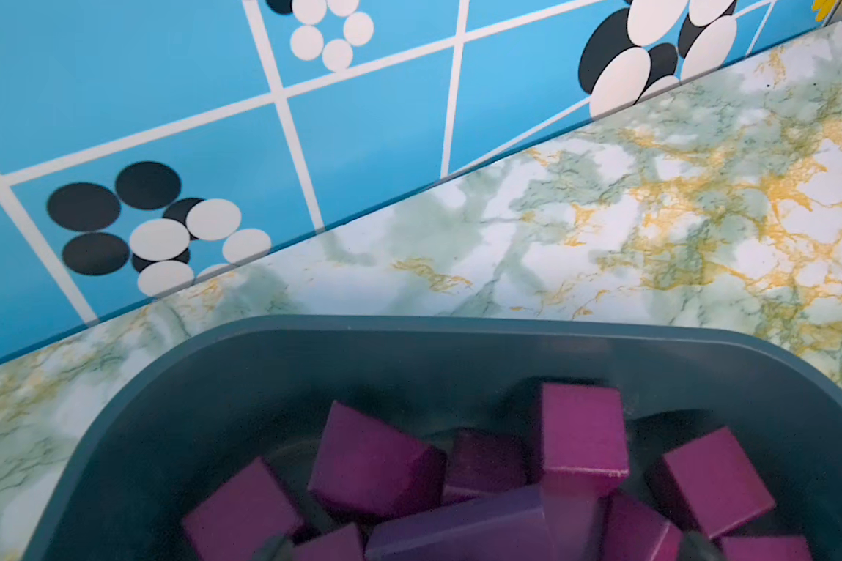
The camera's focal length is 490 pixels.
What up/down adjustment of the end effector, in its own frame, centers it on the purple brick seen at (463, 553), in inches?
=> down: 2.2 in
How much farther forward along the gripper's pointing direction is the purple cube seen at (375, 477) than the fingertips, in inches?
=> 2.4 in
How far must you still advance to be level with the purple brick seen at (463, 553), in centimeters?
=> 4.0 cm
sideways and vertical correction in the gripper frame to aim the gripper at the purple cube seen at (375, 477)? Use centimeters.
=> left: 3.5 cm / down: 4.6 cm
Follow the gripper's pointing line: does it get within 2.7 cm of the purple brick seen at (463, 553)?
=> no
